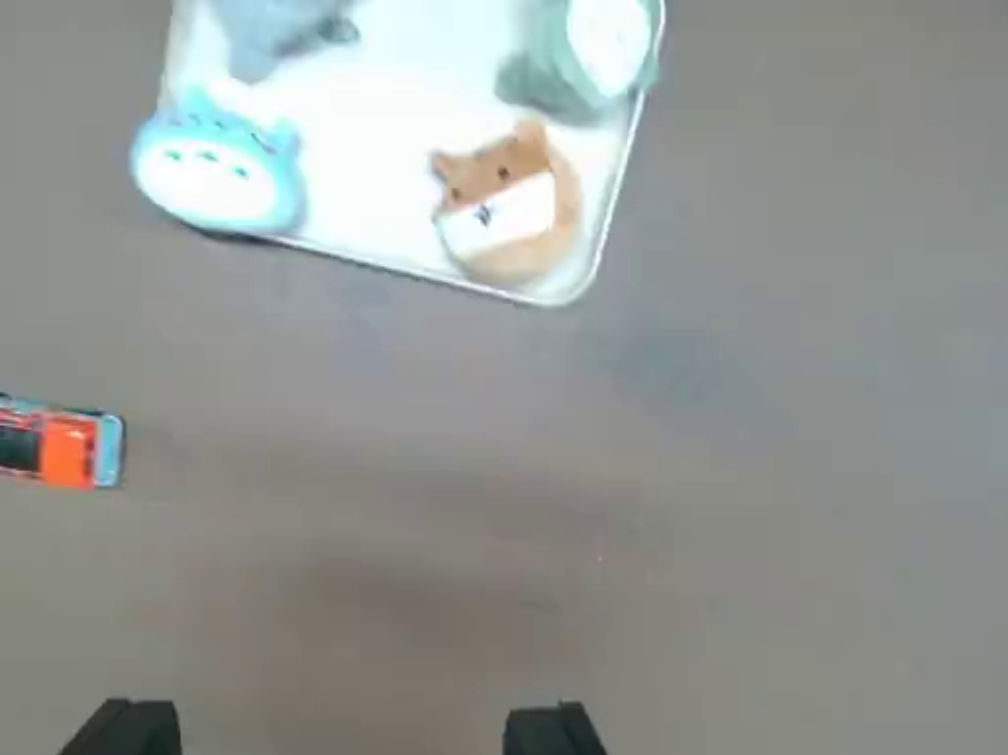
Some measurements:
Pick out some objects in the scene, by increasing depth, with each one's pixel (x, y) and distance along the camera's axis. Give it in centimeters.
1. brown plush toy: [508, 210], 44.2 cm
2. green plush toy: [579, 59], 44.5 cm
3. blue plush toy: [206, 165], 45.8 cm
4. white tray: [369, 114], 50.1 cm

